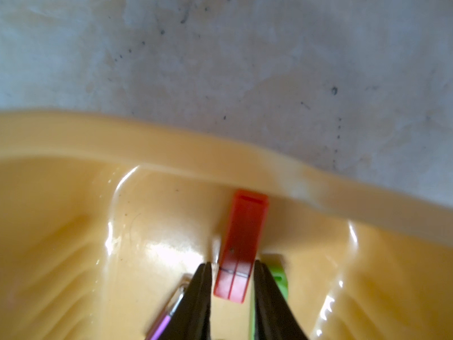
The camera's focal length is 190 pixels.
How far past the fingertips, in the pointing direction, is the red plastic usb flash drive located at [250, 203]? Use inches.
approx. 0.5 inches
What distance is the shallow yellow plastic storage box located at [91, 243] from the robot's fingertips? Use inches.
approx. 2.7 inches
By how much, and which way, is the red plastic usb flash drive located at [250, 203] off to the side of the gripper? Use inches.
right by 0.5 inches
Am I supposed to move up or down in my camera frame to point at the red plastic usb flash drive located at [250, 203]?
up
